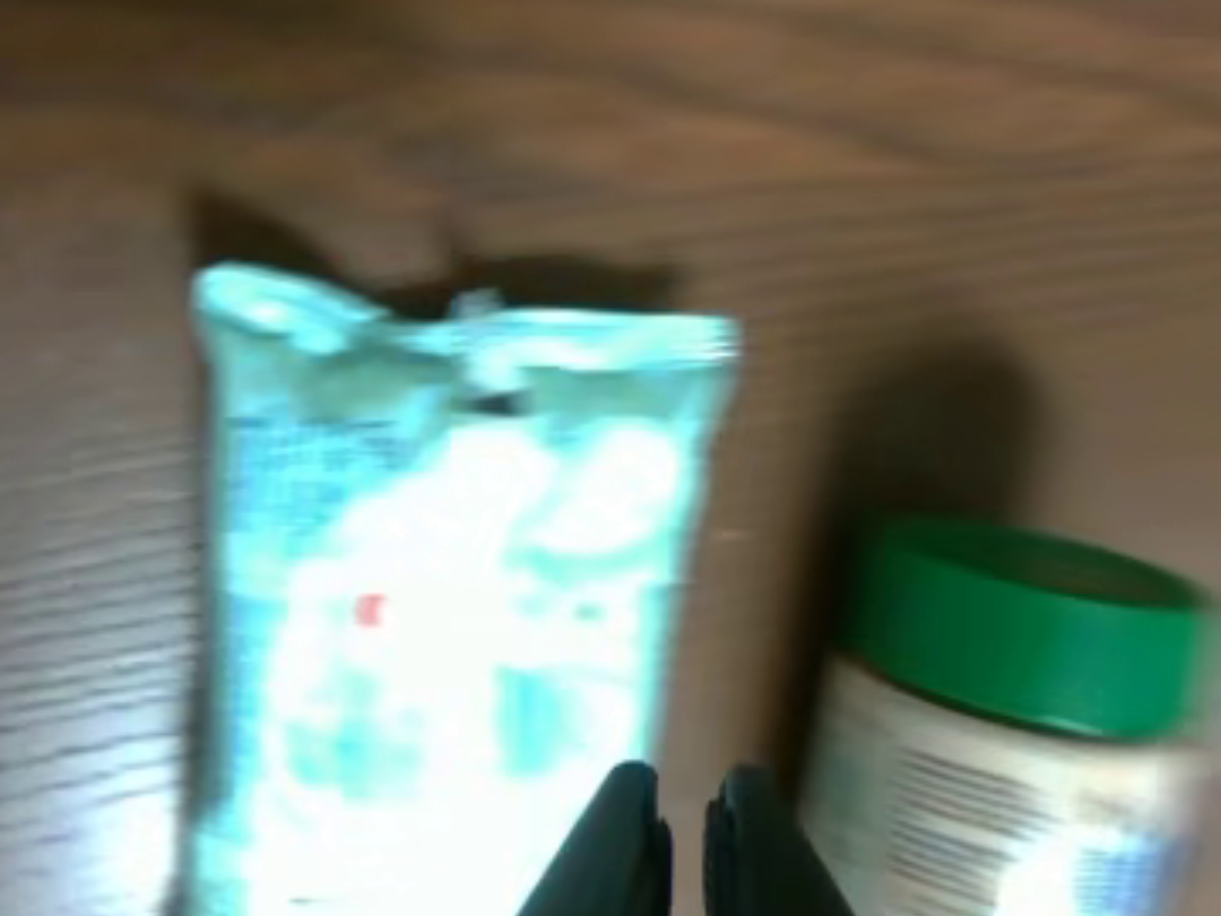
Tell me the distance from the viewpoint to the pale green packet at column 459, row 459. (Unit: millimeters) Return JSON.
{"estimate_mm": 167}
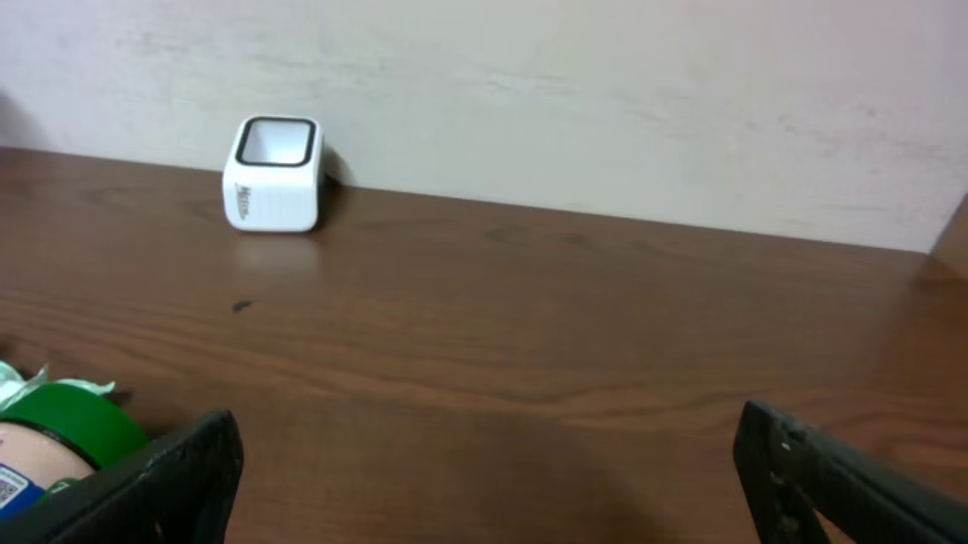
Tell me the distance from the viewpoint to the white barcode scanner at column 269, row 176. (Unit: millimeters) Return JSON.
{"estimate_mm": 468}
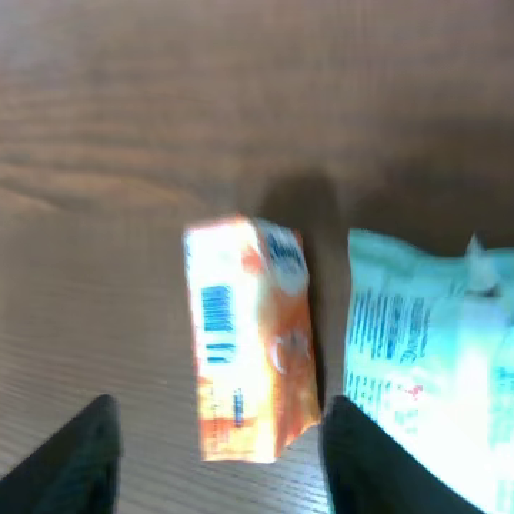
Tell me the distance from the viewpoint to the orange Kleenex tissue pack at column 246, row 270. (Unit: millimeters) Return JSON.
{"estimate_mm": 136}
